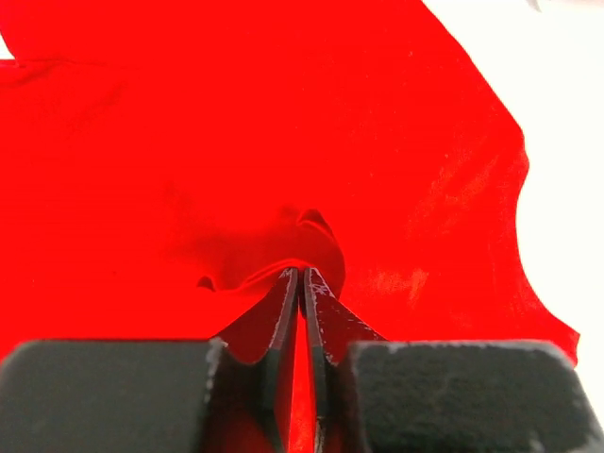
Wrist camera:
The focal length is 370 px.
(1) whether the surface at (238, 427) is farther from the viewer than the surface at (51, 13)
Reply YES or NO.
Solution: NO
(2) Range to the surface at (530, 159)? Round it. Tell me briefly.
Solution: Around 0.26 metres.
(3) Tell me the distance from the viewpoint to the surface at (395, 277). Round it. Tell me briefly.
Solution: 0.24 metres from the camera.
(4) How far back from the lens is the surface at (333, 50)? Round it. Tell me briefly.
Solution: About 0.21 metres.
